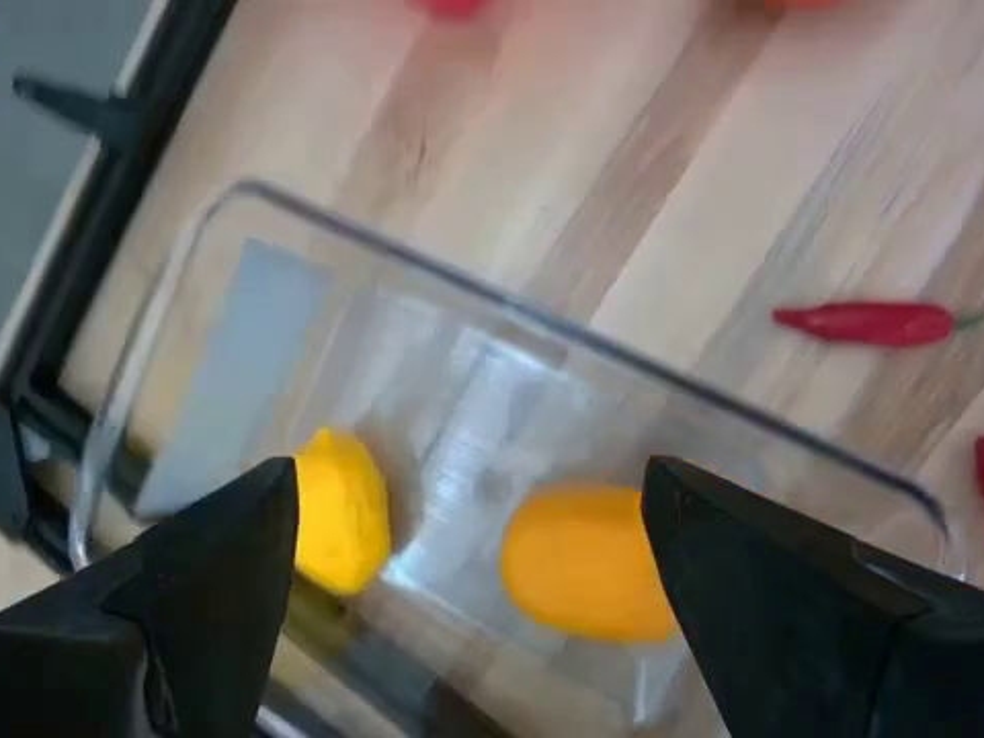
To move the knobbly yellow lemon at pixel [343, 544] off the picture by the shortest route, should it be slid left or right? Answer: left
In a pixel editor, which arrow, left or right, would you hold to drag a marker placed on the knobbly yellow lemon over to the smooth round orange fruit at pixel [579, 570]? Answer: right
